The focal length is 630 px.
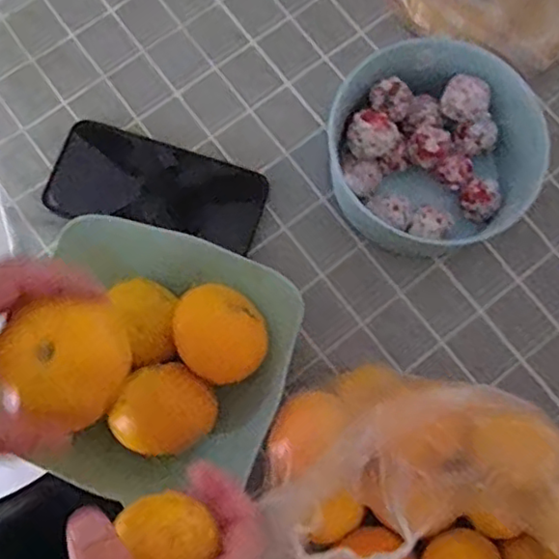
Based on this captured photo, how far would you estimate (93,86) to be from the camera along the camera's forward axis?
52.3 cm

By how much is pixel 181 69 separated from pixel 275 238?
0.168m

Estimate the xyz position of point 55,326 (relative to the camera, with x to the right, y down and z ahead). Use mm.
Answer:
(-106, 22, 297)

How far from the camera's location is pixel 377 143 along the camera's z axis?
1.462ft

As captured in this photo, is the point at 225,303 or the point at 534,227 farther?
the point at 534,227

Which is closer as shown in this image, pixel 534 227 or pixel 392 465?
pixel 392 465

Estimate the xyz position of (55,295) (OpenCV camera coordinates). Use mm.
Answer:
(-109, 8, 306)

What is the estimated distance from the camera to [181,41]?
53.1cm

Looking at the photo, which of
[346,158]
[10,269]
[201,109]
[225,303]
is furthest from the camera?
[201,109]

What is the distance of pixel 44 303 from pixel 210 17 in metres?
0.336

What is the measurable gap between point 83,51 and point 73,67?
0.017m

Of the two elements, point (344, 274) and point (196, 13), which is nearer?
point (344, 274)

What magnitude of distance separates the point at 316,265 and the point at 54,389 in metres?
0.245

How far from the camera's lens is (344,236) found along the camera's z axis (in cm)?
49.2

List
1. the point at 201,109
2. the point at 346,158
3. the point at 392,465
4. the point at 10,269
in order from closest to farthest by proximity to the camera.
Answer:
the point at 10,269
the point at 392,465
the point at 346,158
the point at 201,109

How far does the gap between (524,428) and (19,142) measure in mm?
429

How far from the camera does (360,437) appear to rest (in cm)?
34.3

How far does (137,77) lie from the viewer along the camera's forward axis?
0.526m

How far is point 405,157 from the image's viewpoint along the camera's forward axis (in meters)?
0.473

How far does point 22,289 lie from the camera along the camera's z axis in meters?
0.293

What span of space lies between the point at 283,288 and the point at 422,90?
0.185 m

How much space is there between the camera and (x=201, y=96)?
52.3cm

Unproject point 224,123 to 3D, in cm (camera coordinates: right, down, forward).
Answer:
(-4.5, -12.9, 51.8)
